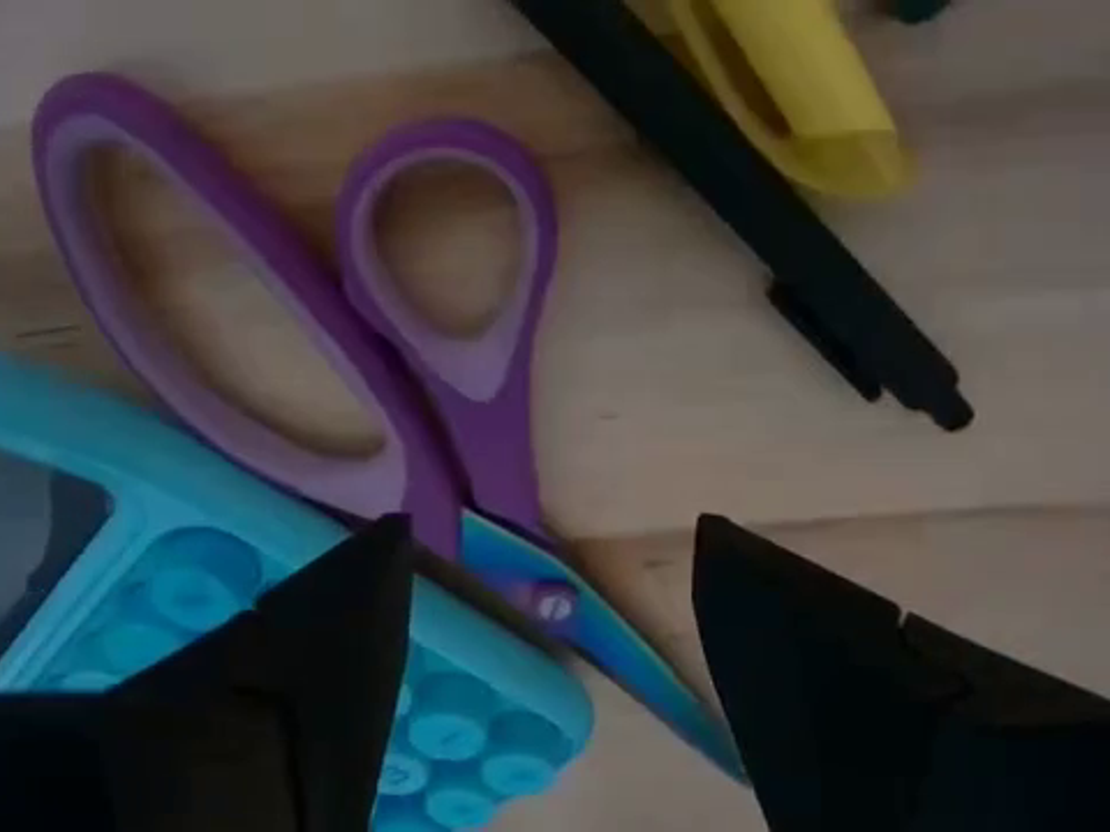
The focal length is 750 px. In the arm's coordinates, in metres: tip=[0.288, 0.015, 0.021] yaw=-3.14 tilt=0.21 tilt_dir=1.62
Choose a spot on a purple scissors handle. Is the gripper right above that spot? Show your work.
Purple scissors handle: pixel (100, 112)
Where the gripper would land: (545, 415)
Error right in the image ≈ -0.067 m
Error up in the image ≈ 0.056 m
Image right, in the arm's axes = (cos(yaw), sin(yaw)) = (cos(-3.14), sin(-3.14)) = (-1.000, -0.002)
Image up, in the arm's axes = (-sin(yaw), cos(yaw)) = (0.002, -1.000)
Move = error right × image right + error up × image up = -0.067 × (-1.000, -0.002) + 0.056 × (0.002, -1.000) = (0.067, -0.056) m
New position = tip + move = (0.288, 0.015) + (0.067, -0.056) = (0.355, -0.041) m
Distance to move = √(0.067² + (-0.056)²) = 0.087 m
Lined up (within 0.02 m)? 0.087 ≥ 0.02, so no
